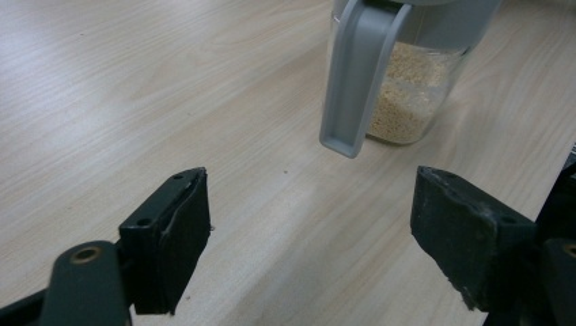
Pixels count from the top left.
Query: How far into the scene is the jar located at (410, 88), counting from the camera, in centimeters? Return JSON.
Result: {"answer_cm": 15.0}
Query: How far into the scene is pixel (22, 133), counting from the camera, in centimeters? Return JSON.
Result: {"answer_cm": 19.1}
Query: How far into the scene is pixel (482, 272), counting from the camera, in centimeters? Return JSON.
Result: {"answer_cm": 6.7}
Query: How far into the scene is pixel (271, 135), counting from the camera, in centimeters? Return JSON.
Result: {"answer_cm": 19.1}
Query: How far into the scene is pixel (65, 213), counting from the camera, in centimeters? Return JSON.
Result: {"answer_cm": 15.6}
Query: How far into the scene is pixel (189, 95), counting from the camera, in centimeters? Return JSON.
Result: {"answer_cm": 21.4}
